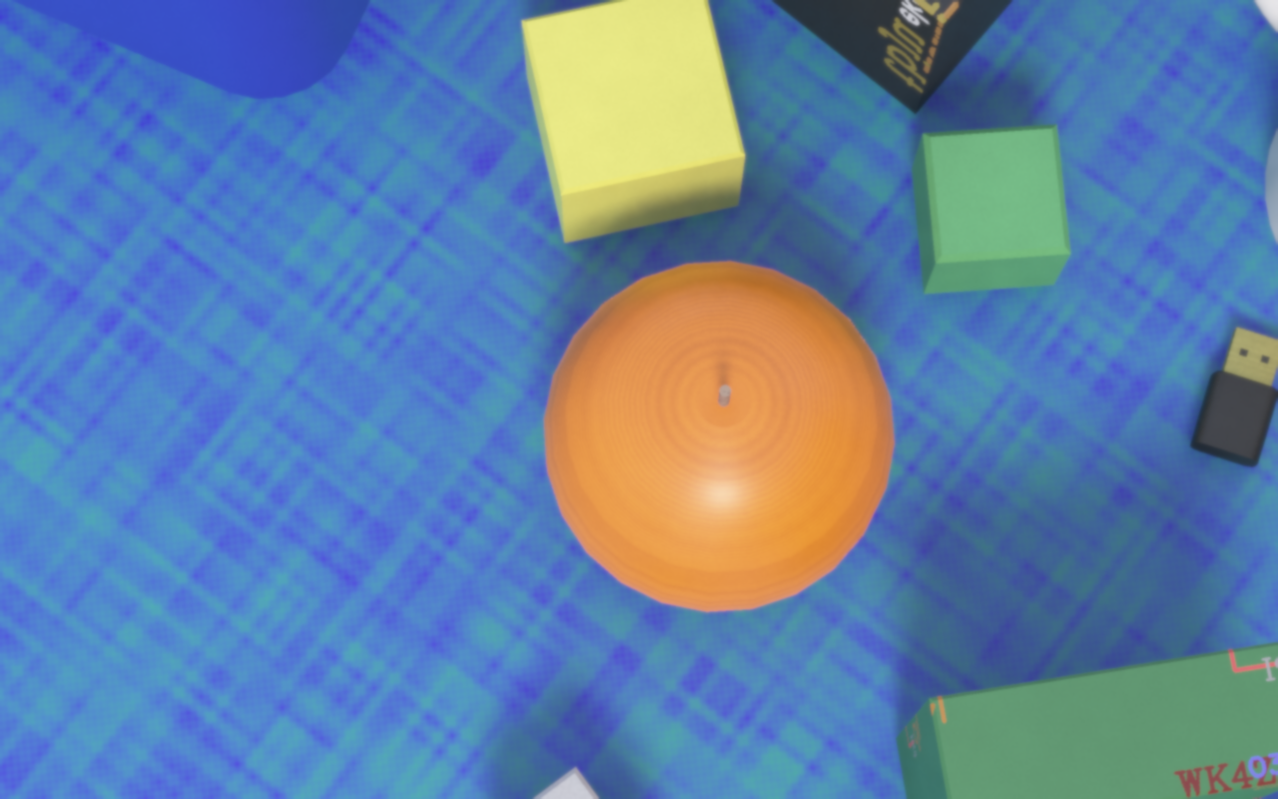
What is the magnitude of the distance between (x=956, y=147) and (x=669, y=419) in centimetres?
10.7

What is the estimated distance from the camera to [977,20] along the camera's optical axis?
0.717 metres

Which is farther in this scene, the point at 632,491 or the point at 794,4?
the point at 794,4

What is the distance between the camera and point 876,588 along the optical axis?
714 millimetres

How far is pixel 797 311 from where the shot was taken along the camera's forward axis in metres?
0.663

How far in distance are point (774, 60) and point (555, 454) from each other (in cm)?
13.1

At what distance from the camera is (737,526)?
2.136ft

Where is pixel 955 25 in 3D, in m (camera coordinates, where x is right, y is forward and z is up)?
(0.072, 0.691, 0.085)

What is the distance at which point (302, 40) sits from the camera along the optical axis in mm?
709

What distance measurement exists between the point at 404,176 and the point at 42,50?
95 mm

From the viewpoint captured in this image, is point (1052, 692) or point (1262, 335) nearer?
point (1052, 692)

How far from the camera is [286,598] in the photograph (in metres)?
0.713

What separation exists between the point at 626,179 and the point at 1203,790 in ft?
0.621

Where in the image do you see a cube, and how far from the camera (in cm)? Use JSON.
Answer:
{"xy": [990, 209], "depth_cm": 70.1}

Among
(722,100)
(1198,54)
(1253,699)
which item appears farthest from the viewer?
(1198,54)

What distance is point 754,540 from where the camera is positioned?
653 mm

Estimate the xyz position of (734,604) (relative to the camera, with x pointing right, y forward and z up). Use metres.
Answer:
(0.021, 0.673, -0.046)

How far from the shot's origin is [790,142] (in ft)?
2.420
